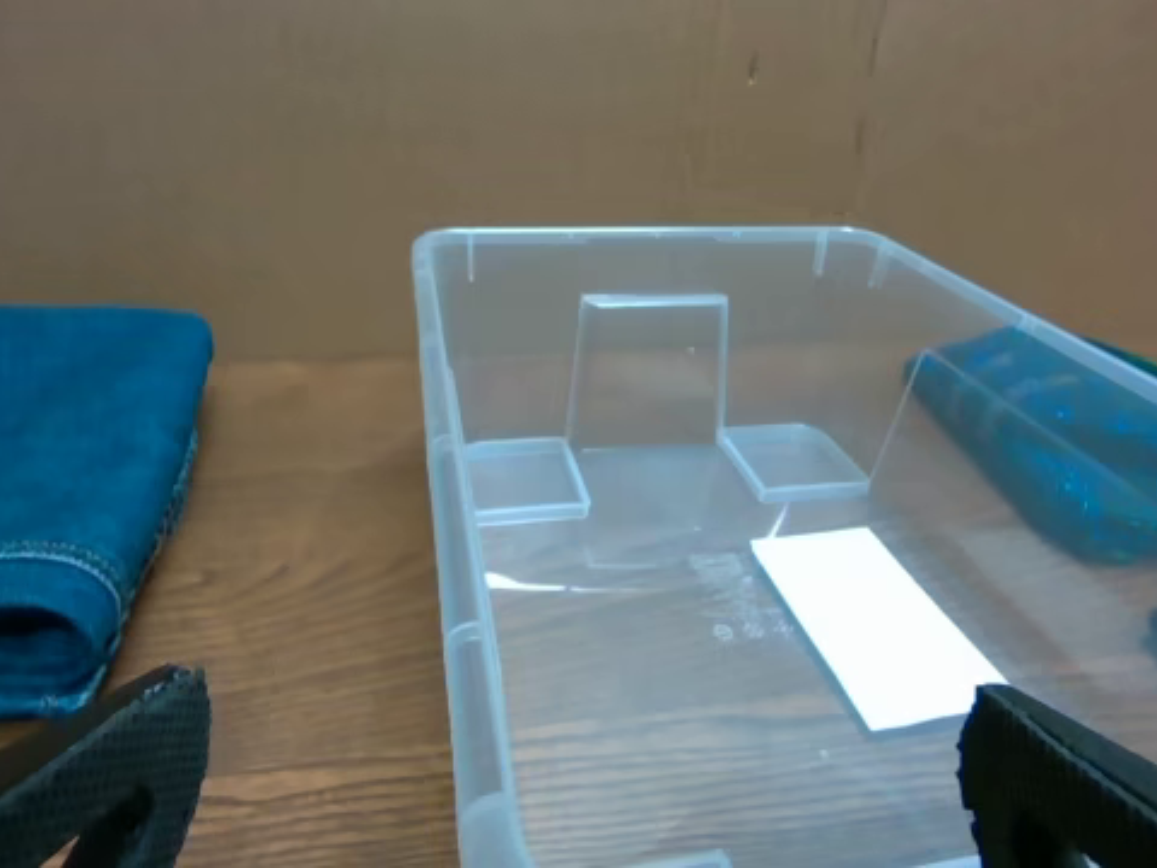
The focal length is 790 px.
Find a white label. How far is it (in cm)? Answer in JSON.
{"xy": [902, 659], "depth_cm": 34.3}
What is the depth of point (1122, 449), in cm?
32.0
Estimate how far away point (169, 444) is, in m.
0.38
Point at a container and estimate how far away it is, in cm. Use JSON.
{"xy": [709, 389], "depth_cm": 48.6}
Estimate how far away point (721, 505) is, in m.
0.44
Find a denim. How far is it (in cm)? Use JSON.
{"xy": [3, 418], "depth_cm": 38.4}
